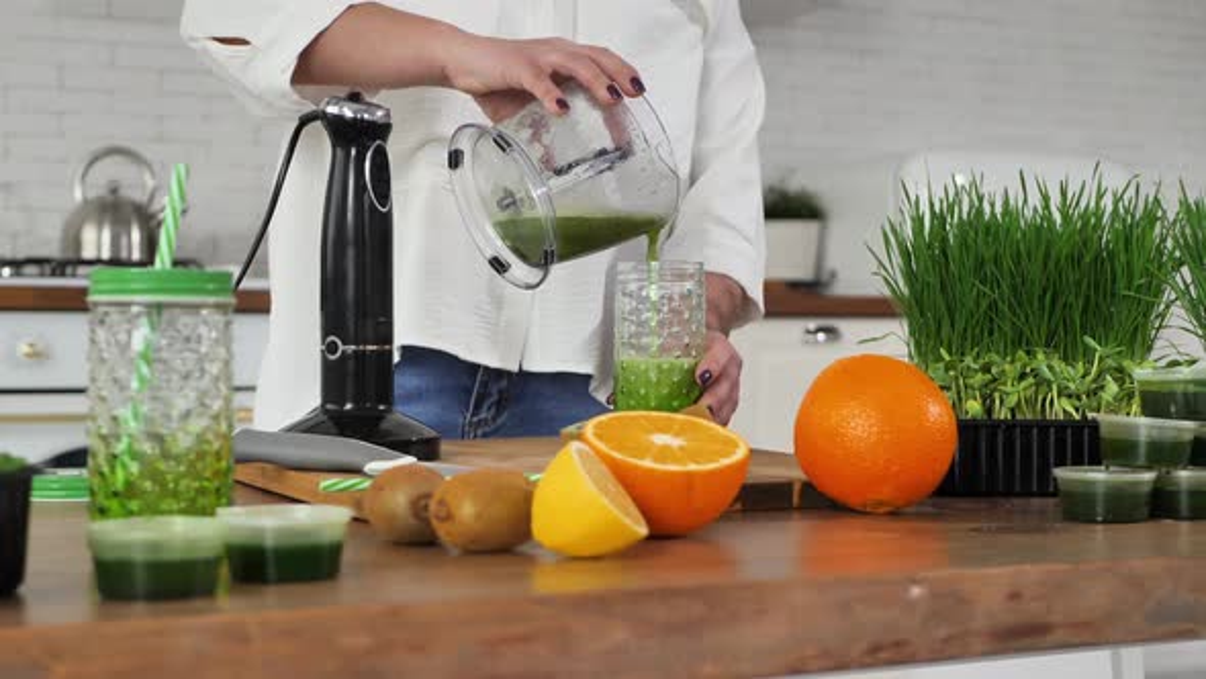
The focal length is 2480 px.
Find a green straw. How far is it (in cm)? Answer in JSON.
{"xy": [148, 328], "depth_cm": 127.6}
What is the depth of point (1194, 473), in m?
1.51
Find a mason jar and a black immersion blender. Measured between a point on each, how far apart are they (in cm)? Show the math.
Mason jar: at (160, 391), depth ≈ 128.0 cm
Black immersion blender: at (354, 285), depth ≈ 173.9 cm
Difference across the image ≈ 8.5 cm
Depth difference = 173.9 − 128.0 = 45.9 cm
Distance = √(difference across the image² + depth difference²) = √(8.5² + 45.9²) = 46.7 cm
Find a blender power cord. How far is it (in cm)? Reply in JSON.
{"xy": [276, 191], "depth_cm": 182.0}
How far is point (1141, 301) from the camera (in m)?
1.66
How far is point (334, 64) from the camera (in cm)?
184.7
